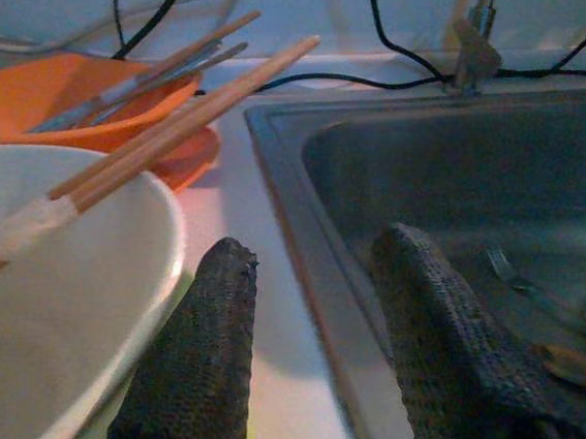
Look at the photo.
Q1. How far would I have to move to get from pixel (355, 352) to pixel (437, 116) in a straight line?
A. 244 millimeters
B. 345 millimeters
A1. B. 345 millimeters

Q2. How far would I have to move to get from pixel (261, 169) to pixel (34, 188) in a straight line?
A. 312 millimeters
B. 196 millimeters
C. 123 millimeters
A2. B. 196 millimeters

Q3. How far would I have to move to get from pixel (343, 389) to pixel (31, 58) in a straight line?
A. 423 millimeters
B. 642 millimeters
C. 973 millimeters
D. 1477 millimeters
A3. A. 423 millimeters

Q4. For this photo, is pixel (437, 116) or pixel (34, 188) closer to the camera?
A. pixel (437, 116)
B. pixel (34, 188)
A4. B. pixel (34, 188)

Q5. How much more distant than pixel (355, 352) is pixel (31, 58)?
A. 227 millimeters
B. 131 millimeters
A5. A. 227 millimeters

Q6. How far back from the lens is pixel (391, 67)?
A. 494 millimeters
B. 953 millimeters
A6. A. 494 millimeters

Q7. Looking at this photo, what's the depth of pixel (261, 169)?
A. 323 millimeters
B. 188 millimeters
A7. A. 323 millimeters

